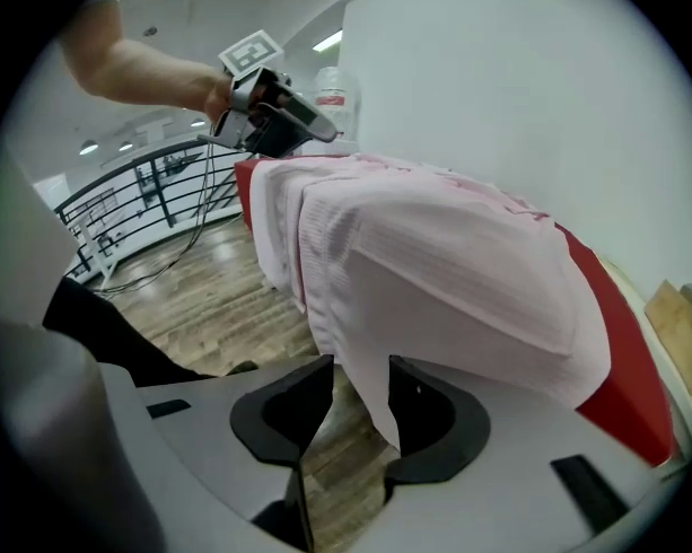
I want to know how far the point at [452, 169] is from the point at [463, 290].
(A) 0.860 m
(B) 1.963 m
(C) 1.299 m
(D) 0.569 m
(A)
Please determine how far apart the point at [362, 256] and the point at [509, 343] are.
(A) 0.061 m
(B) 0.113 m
(B)
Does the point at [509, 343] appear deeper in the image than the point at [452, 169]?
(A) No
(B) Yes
(A)
